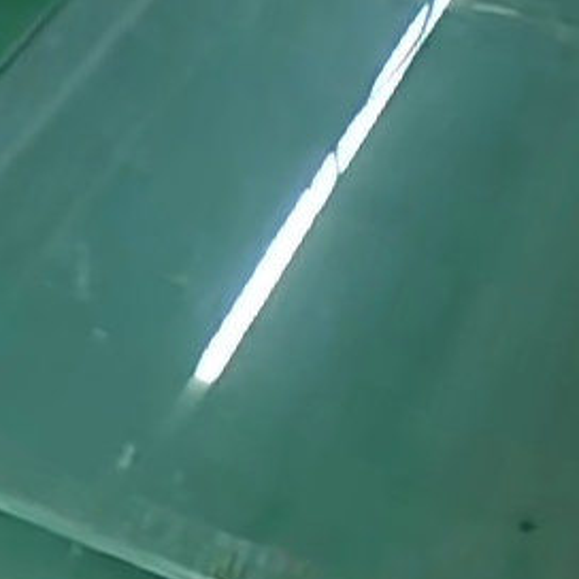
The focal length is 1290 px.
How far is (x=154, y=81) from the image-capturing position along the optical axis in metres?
0.500

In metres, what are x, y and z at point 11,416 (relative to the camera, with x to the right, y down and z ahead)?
(-0.088, 0.040, 0.415)

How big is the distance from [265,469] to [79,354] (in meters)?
0.078

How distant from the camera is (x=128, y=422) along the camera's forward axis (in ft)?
1.342

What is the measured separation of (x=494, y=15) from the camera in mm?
529

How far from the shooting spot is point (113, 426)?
0.408 meters

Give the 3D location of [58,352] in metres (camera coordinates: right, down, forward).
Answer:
(-0.077, 0.021, 0.433)

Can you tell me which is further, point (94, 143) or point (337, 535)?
point (94, 143)

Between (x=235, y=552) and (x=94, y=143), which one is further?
(x=94, y=143)

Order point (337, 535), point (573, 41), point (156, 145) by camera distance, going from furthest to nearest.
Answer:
point (573, 41) > point (156, 145) > point (337, 535)

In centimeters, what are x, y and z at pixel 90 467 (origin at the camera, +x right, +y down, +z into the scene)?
(-6.1, 5.4, 40.1)

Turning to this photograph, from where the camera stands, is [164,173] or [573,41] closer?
[164,173]

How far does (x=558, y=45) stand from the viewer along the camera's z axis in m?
0.524

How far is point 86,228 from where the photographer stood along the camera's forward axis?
1.514 ft

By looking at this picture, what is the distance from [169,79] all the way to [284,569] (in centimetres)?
20.7

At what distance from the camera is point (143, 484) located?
15.57 inches

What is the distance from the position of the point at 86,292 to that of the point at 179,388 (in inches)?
2.17

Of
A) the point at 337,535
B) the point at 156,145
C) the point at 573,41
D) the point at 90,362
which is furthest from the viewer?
the point at 573,41

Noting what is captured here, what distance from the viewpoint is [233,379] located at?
1.355ft

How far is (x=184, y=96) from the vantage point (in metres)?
0.489

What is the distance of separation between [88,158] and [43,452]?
12.2 cm
